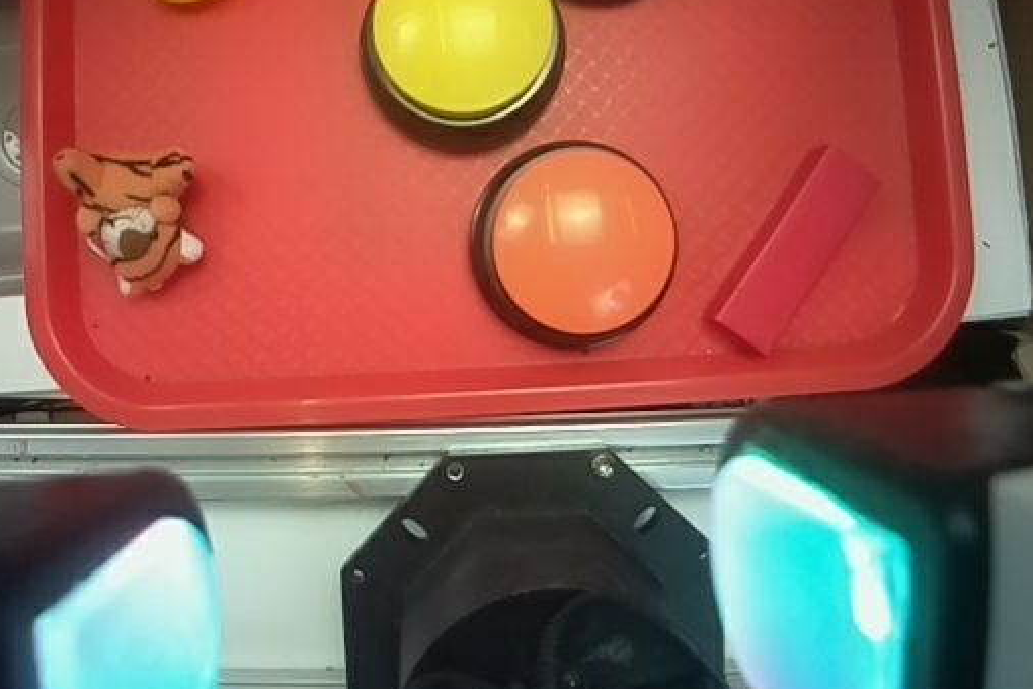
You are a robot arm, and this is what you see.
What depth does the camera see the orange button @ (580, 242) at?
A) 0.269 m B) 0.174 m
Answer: A) 0.269 m
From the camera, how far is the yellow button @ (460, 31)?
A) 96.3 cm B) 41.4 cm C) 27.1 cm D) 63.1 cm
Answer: C) 27.1 cm
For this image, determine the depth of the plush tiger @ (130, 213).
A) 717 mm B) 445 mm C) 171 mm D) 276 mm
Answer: D) 276 mm
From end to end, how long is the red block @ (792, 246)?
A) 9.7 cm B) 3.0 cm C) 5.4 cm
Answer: A) 9.7 cm
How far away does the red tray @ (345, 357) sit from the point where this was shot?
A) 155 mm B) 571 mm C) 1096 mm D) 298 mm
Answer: D) 298 mm
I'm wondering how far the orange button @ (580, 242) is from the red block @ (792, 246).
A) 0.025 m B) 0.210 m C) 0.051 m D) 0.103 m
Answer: D) 0.103 m
